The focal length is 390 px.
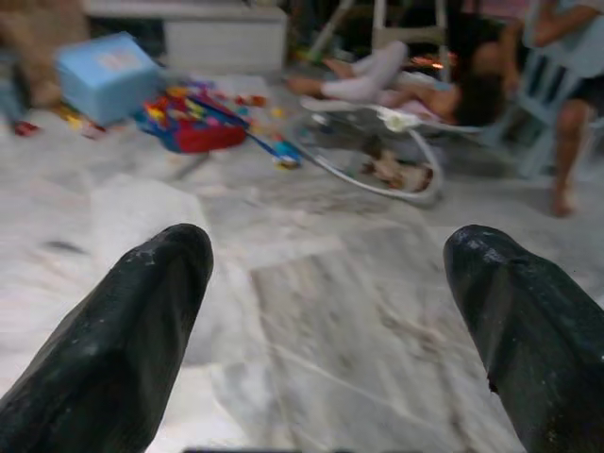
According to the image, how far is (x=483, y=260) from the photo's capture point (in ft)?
0.274

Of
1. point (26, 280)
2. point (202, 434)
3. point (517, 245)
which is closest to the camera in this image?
point (517, 245)

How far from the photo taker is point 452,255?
10.0 cm

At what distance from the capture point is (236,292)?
0.992m

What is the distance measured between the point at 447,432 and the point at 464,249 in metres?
0.896

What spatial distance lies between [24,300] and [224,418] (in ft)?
1.786

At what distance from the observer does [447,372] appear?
917mm

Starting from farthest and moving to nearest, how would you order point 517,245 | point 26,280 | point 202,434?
point 26,280 > point 202,434 > point 517,245

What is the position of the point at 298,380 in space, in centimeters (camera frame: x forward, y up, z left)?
(85.7, -34.6, 1.3)

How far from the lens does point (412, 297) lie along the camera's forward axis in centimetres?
106.0

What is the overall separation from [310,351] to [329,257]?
30.3 centimetres

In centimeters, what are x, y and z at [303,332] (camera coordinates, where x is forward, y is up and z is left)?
(93.7, -26.0, 0.3)

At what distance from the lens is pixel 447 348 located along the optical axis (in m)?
0.962

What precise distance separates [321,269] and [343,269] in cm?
6.6

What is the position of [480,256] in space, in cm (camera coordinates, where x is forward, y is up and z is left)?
(8.6, -0.7, -3.9)

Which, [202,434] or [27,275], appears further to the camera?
[27,275]

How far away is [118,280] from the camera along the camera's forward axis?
2.70 inches

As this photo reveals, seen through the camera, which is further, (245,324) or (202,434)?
(245,324)

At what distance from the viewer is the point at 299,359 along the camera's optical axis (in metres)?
0.891

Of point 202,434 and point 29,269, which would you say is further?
point 29,269

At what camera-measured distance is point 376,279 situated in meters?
1.085

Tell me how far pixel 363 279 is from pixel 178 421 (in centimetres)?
57.3

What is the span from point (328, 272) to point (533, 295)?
1.020 metres
